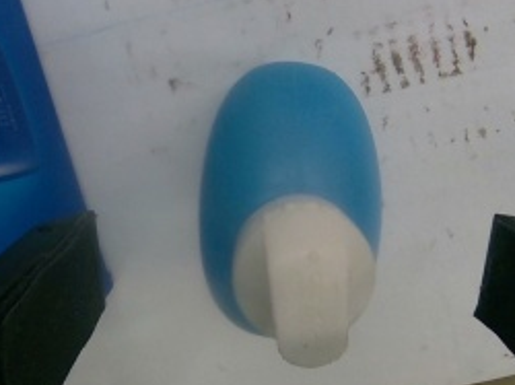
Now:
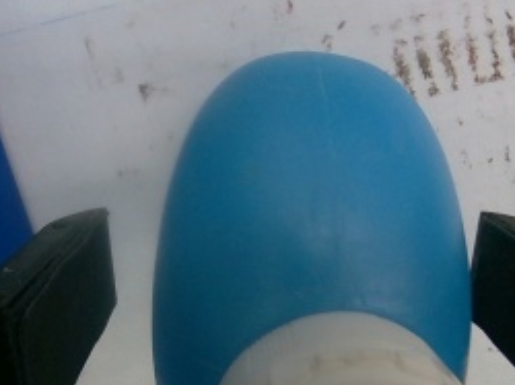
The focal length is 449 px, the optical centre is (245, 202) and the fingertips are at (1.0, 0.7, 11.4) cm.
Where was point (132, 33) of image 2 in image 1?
[164, 39]
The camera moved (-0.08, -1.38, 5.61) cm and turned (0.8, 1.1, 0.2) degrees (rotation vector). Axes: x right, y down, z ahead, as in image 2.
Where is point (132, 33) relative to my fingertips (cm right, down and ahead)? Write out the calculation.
In image 1: (164, 39)
Lens distortion: small
Corrected for the turn = (164, 39) rotated by (-0.8, -1.1, -0.2) degrees = (155, 46)
Parallax in x = 155 − 132 = 23 px
Pixels from centre = 155 − 245 = -90 px
Depth = (focal length × move right − pixels from centre × move ahead) ÷ parallax = (449 × (-0.08) − (-90) × 5.61) ÷ 23 = (-35.92 − (-504.9)) ÷ 23 = 468.98 ÷ 23 = 20.4 cm
Right of the camera = (x − centre x) × depth ÷ focal length = (132 − 245) × 20.4 ÷ 449 = -5.1 cm
Down from the camera = (y − centre y) × depth ÷ focal length = (33 − 202) × 20.4 ÷ 449 = -7.7 cm
From the fingertips = (right, down, depth) − fingertips = (-5.1, -7.7, 20.4) − (1.0, 0.7, 11.4) = (-6.1, -8.4, 9.0) cm
Between the fingers? no
